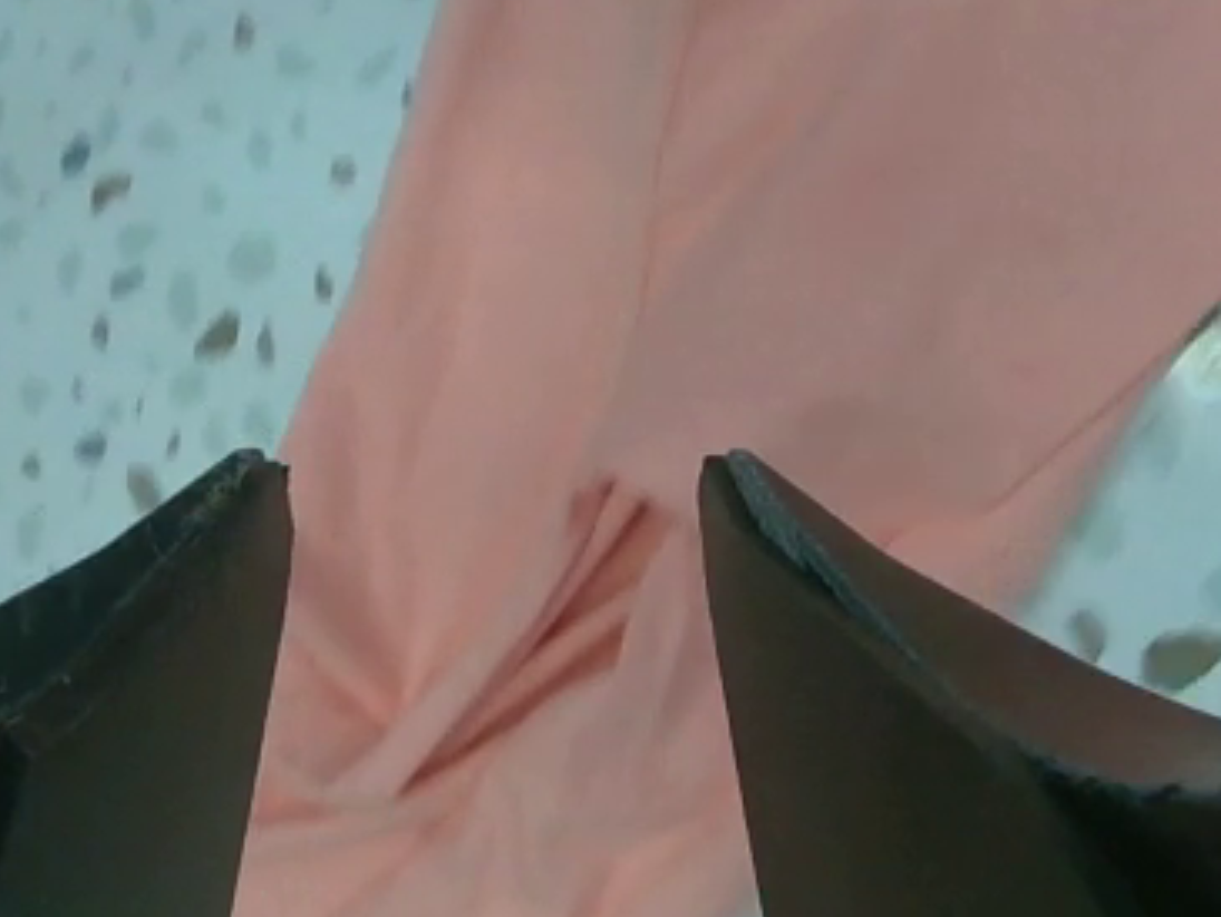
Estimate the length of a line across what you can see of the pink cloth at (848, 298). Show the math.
True size ≈ 21.2 cm
Edges: (402, 148), (1135, 395)
Apparent size = √((1135 − 402)² + (395 − 148)²) = 773 px
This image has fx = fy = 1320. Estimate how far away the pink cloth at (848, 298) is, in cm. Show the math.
Depth = focal length × true size ÷ apparent size = 1320 × 21.2 ÷ 773 = 36.2 cm
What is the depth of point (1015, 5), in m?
0.318
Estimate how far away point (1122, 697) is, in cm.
8.0
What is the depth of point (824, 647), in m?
0.094
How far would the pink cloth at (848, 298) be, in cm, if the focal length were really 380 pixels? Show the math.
Depth = focal length × true size ÷ apparent size = 380 × 21.2 ÷ 773 = 10.4 cm
